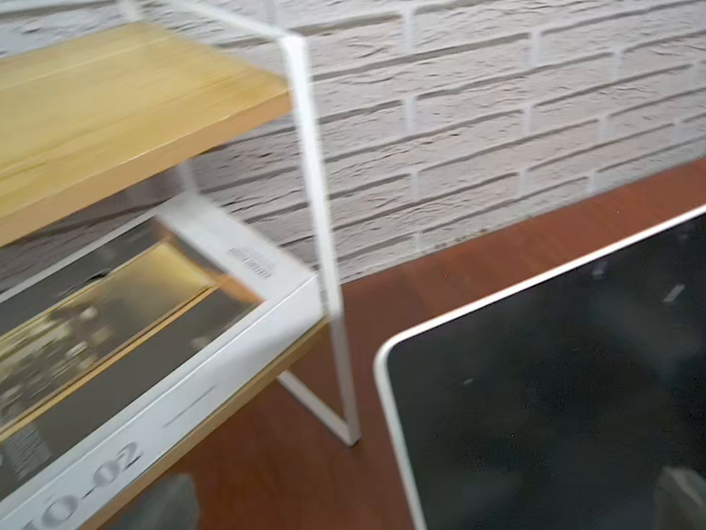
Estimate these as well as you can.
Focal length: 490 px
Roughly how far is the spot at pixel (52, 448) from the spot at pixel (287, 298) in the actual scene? About 13.8 cm.
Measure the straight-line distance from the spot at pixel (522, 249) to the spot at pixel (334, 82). About 32.2 cm.
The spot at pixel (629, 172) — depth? About 73.3 cm.
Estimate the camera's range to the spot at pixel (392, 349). About 17.7 cm.
